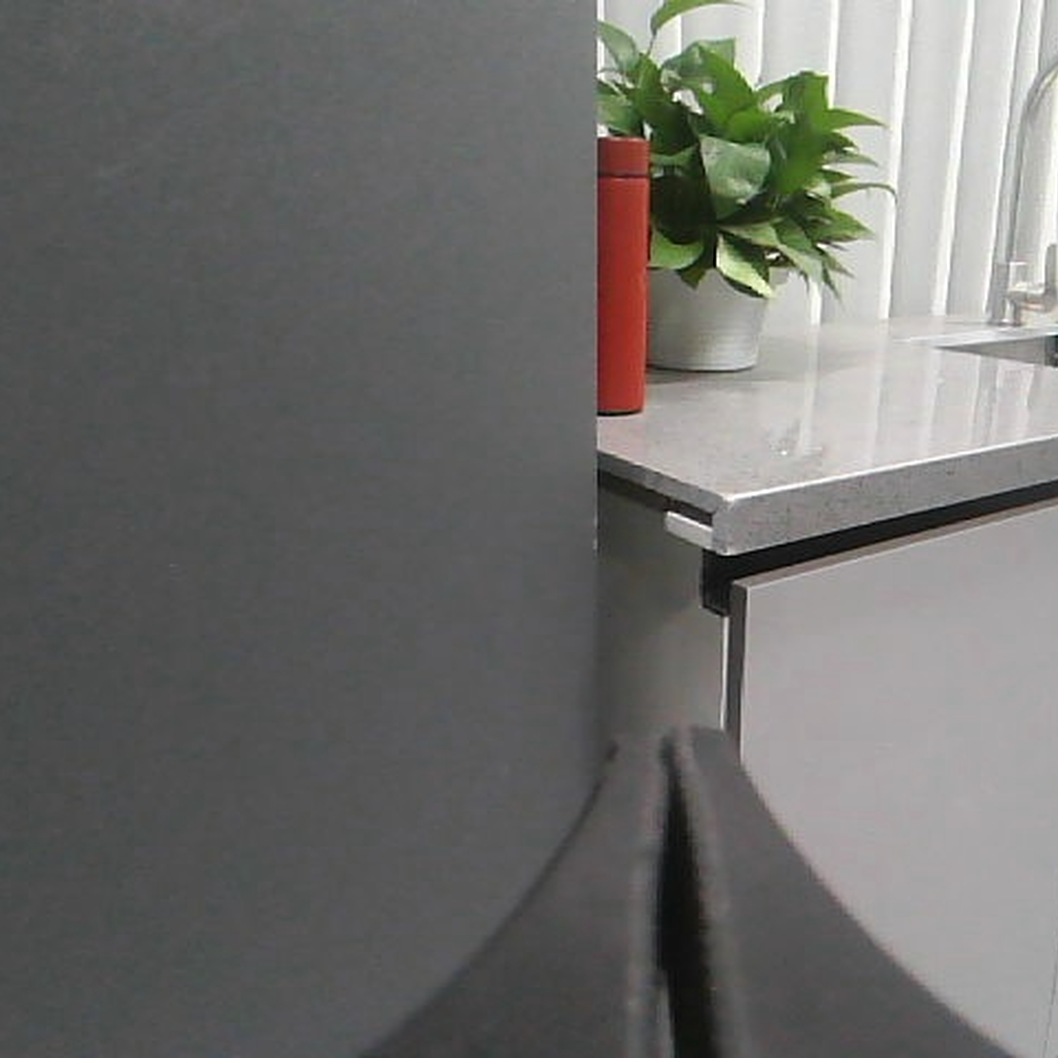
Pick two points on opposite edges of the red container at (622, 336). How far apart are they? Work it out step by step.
Physical span: about 23.4 cm
Opposite edges: (623, 137), (623, 413)
Span in the image = 413 - 137 = 276 px
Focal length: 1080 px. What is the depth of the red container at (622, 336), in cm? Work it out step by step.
Depth = focal length * physical span / span in the image = 1080 * 23.4 / 276 = 91.6 cm
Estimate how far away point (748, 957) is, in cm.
7.3
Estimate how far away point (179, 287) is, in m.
0.39
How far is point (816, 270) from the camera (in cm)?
116.6
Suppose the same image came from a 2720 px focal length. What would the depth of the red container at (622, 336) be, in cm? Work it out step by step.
Depth = focal length * physical span / span in the image = 2720 * 23.4 / 276 = 230.6 cm
